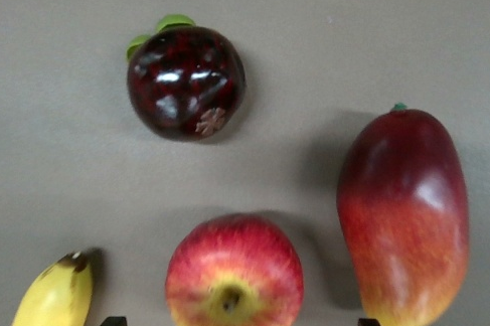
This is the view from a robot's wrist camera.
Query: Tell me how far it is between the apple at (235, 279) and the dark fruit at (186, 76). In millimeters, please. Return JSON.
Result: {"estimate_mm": 99}
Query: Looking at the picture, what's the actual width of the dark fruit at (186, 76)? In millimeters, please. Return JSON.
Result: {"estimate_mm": 59}
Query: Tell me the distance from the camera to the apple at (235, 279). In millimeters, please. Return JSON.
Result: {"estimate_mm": 186}
